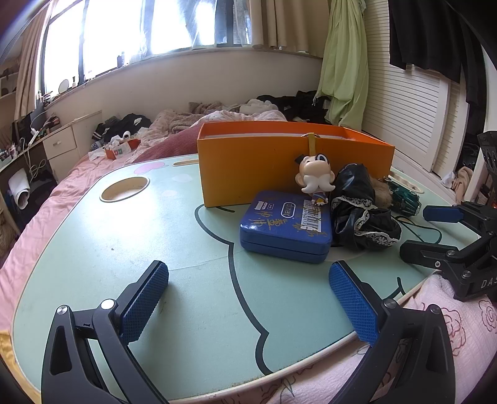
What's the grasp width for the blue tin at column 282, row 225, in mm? 62 millimeters.
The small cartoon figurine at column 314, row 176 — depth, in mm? 137 millimeters.
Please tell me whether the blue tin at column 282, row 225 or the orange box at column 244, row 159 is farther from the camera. The orange box.
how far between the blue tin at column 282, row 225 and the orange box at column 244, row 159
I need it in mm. 73 millimeters.
